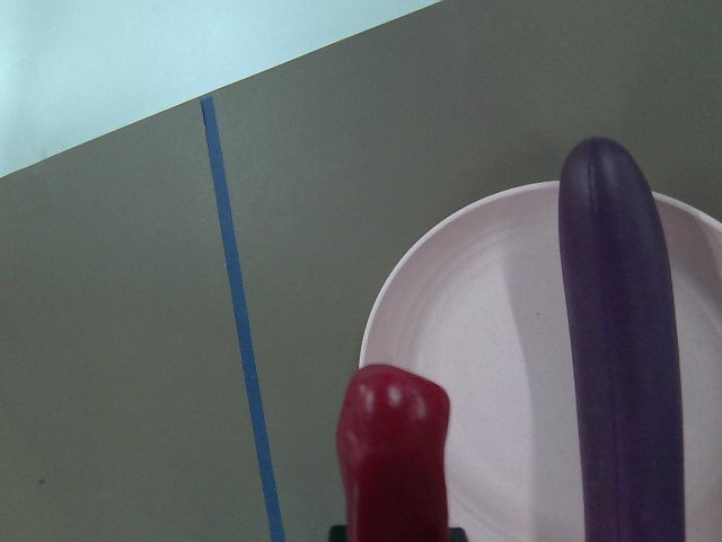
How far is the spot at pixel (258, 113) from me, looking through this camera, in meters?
0.310 meters.

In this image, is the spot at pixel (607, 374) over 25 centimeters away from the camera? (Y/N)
N.

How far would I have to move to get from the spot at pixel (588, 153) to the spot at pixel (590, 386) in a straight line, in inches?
3.2 inches.

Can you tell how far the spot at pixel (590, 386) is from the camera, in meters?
0.184 meters.

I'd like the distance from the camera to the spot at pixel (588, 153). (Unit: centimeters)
18.1 centimeters.

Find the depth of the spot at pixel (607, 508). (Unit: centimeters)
18.1 centimeters.

